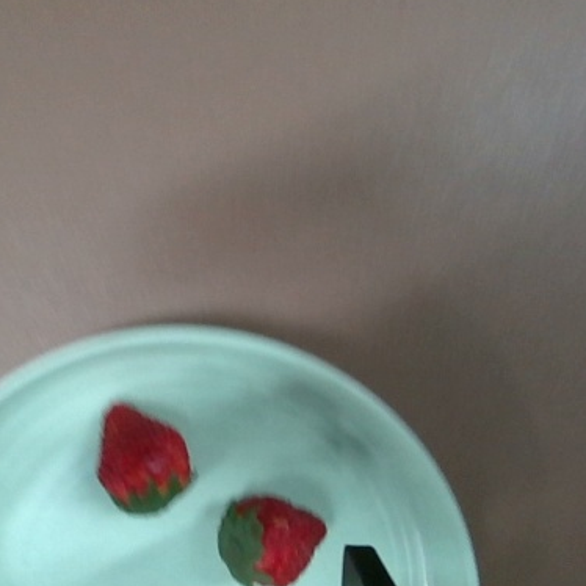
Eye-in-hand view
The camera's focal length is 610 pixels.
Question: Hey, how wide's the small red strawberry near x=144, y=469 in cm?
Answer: I'd say 3.0 cm.

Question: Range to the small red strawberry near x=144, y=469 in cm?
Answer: Roughly 19.6 cm.

